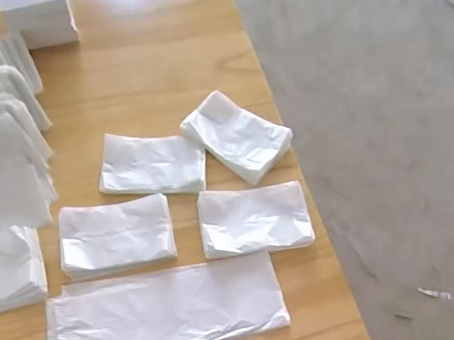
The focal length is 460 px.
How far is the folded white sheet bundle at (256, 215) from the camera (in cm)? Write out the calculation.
Edge pixels: (199, 226), (308, 212)
Physical span ≈ 13.3 cm
Span in pixels = √((308 − 199)² + (226 − 212)²) = 110 px
Depth = focal length × physical span ÷ span in pixels = 460 × 13.3 ÷ 110 = 55.6 cm
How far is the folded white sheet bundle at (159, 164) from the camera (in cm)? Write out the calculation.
Edge pixels: (101, 164), (205, 164)
Physical span ≈ 13.3 cm
Span in pixels = 205 − 101 = 104 px
Depth = focal length × physical span ÷ span in pixels = 460 × 13.3 ÷ 104 = 58.8 cm
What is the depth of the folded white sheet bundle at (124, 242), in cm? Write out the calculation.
Edge pixels: (59, 245), (172, 228)
Physical span ≈ 13.6 cm
Span in pixels = √((172 − 59)² + (245 − 228)²) = 114 px
Depth = focal length × physical span ÷ span in pixels = 460 × 13.6 ÷ 114 = 54.9 cm
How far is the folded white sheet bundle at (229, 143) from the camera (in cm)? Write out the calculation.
Edge pixels: (200, 103), (277, 161)
Physical span ≈ 12.8 cm
Span in pixels = √((277 − 200)² + (161 − 103)²) = 96 px
Depth = focal length × physical span ÷ span in pixels = 460 × 12.8 ÷ 96 = 61.3 cm
